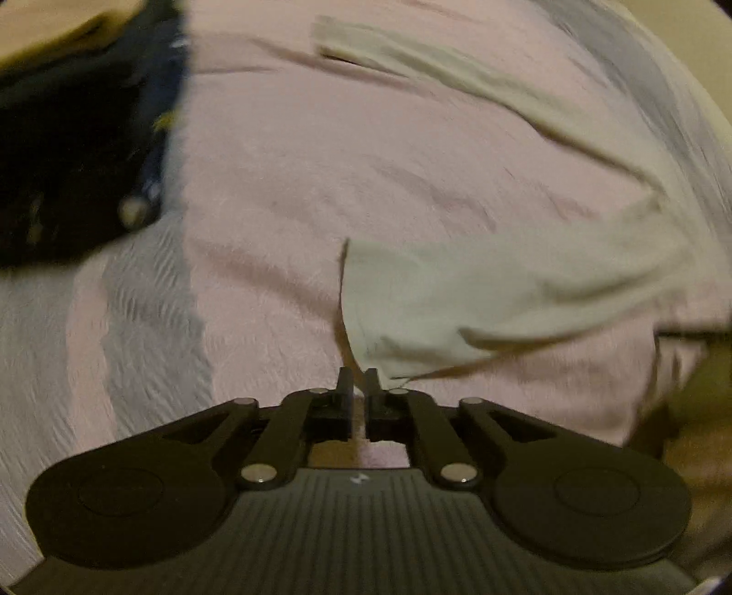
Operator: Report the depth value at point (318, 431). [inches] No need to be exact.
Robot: about 4 inches
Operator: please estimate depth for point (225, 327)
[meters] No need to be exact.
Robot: about 0.21 meters
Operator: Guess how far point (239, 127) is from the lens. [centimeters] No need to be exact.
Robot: about 27 centimeters
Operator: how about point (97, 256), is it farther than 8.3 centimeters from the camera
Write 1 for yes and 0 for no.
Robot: 1
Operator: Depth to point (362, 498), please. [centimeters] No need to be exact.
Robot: about 6 centimeters
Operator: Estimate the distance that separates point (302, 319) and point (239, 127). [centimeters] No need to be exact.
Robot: about 20 centimeters
